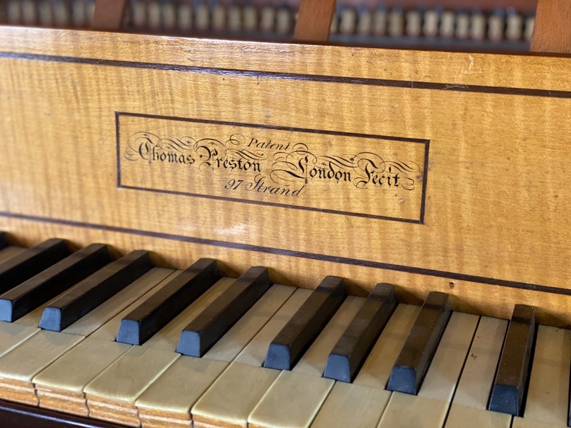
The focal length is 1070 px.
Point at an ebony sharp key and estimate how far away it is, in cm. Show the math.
Position in the image: (95, 291)
Edge pixels: (40, 326), (148, 254)
Size in the image = √((148 - 40)² + (326 - 254)²) = 130 px
Actual size ≈ 6.3 cm
Depth = focal length · actual size / size in the image = 1070 · 6.3 / 130 = 51.9 cm
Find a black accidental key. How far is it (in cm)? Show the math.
Position in the image: (514, 362)
Edge pixels: (503, 412), (525, 305)
Size in the image = √((525 - 503)² + (412 - 305)²) = 109 px
Actual size ≈ 4.6 cm
Depth = focal length · actual size / size in the image = 1070 · 4.6 / 109 = 45.2 cm
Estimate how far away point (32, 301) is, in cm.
51.1
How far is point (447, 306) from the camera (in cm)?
49.8
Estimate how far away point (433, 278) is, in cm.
50.8
